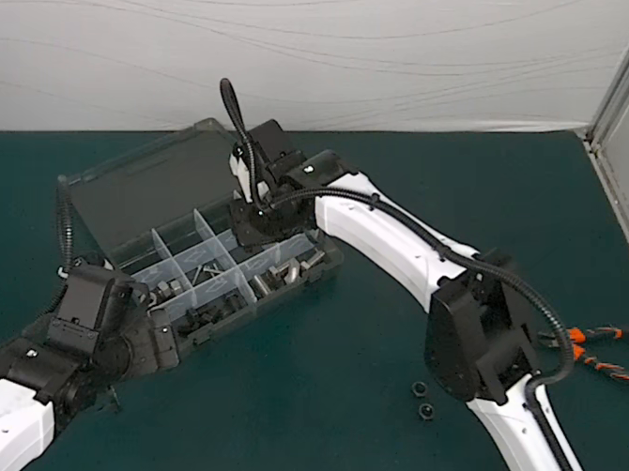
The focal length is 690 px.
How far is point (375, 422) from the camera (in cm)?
90.2
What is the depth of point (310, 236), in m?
0.765
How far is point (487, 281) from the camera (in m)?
0.663
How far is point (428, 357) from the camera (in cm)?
66.6
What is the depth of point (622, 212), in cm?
120.1
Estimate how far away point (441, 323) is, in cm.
61.2
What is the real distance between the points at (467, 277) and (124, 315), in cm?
33.2
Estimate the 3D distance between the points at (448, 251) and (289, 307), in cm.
39.3
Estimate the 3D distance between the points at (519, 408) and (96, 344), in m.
0.404
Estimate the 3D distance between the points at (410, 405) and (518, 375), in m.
0.277
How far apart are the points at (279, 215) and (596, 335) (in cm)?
52.8
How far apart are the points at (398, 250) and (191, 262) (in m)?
0.434
